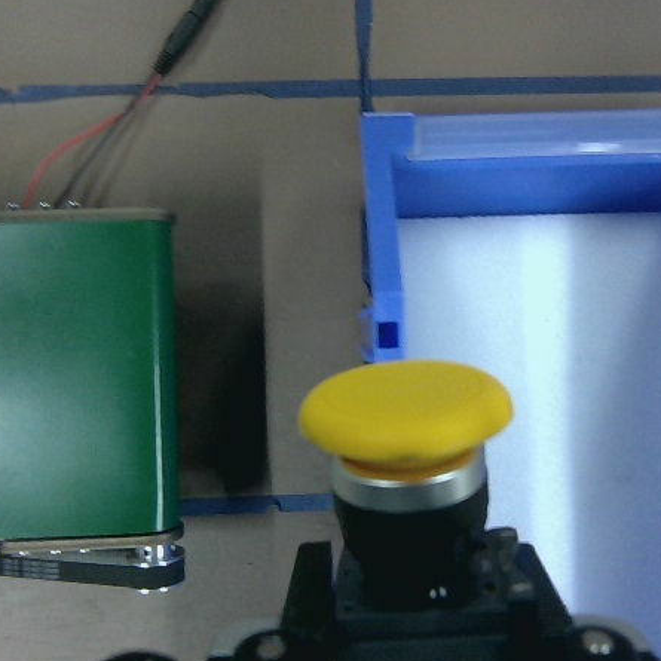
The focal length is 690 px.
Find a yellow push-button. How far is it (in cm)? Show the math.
Location: (395, 418)
Edge pixels: (299, 418), (510, 418)
Size in pixels = 510 - 299 = 211 px
True size: about 4.1 cm
Distance = focal length * true size / size in pixels = 690 * 4.1 / 211 = 13.4 cm
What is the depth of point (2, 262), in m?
0.32
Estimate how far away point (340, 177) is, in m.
0.40
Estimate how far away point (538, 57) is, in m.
0.40
